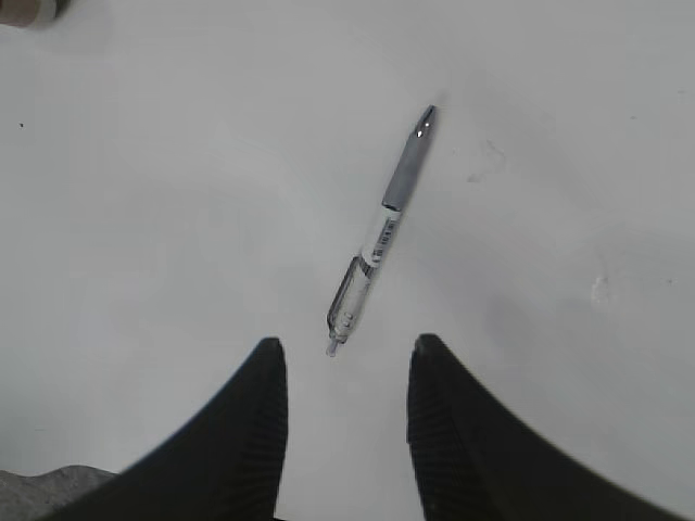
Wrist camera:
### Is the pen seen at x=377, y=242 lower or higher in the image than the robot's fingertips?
In the image, the pen seen at x=377, y=242 appears higher than the robot's fingertips.

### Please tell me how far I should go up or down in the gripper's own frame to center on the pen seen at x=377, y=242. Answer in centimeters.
You'd move 4.8 cm down.

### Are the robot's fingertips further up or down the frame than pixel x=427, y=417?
The robot's fingertips are further up in the frame.

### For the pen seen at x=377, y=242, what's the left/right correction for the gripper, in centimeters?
2.1 cm to the right, roughly.

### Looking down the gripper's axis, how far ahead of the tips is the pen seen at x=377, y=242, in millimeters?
163 mm ahead.

